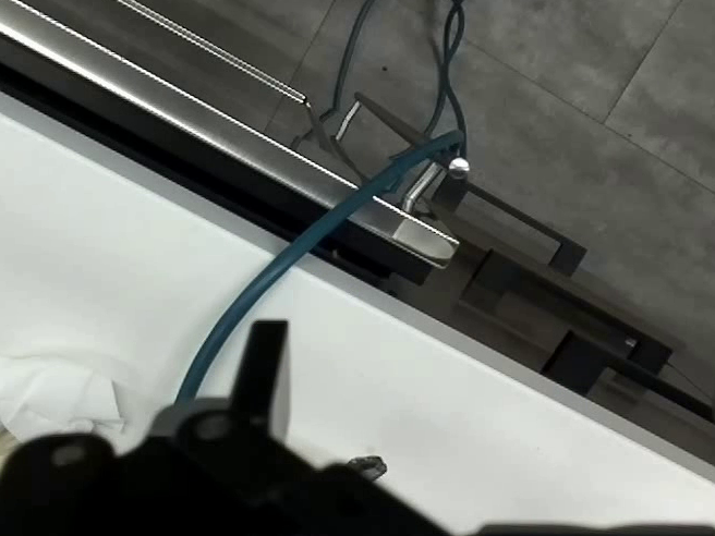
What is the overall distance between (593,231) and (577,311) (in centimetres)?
14.3

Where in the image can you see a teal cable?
(302, 245)

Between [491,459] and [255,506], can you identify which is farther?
[491,459]

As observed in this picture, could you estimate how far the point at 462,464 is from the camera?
423mm

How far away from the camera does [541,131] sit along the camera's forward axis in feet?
4.353

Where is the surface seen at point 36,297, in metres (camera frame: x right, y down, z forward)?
(-0.153, 0.014, 0.380)

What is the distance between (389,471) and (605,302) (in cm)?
95.4

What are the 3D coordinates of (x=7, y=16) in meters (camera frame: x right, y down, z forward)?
(-0.165, -0.118, 0.376)

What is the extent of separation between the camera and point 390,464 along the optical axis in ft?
1.380

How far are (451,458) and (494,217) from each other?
97.8 centimetres

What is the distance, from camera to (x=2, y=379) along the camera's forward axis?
1.261 feet

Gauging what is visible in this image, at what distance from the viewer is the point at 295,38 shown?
4.147ft

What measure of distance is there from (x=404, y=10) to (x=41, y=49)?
3.151ft

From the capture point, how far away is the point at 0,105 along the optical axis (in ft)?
1.183

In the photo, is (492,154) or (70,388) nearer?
(70,388)

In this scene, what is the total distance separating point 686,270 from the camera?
1414 mm

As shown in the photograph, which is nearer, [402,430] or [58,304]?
[58,304]

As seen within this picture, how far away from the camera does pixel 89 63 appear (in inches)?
15.24
